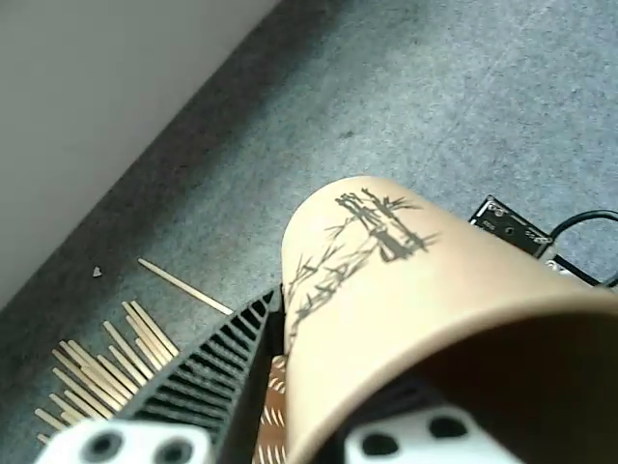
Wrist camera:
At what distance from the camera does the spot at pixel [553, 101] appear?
43.8 cm

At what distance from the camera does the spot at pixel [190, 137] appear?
53.3 cm

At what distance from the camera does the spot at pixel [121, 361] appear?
41.4 cm

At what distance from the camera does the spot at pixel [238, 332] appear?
11.1 cm

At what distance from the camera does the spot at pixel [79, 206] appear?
50.0 cm

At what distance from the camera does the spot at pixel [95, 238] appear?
49.3 cm

